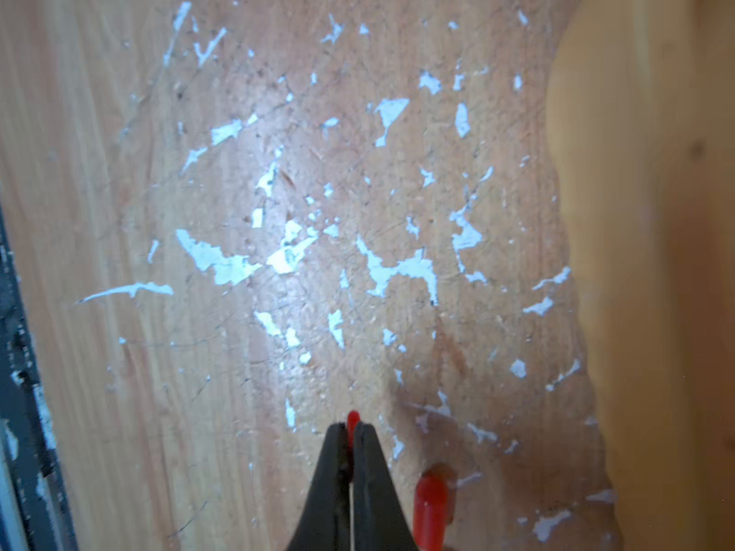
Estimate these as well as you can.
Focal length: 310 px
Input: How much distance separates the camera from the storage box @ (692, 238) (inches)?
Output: 3.7 inches
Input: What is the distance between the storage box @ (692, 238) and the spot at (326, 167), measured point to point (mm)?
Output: 116 millimetres
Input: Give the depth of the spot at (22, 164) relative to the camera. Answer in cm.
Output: 13.6 centimetres
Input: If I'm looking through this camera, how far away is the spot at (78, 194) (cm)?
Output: 13.3 centimetres
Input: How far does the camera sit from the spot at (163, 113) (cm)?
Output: 11.9 centimetres
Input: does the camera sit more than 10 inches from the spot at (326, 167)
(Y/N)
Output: N
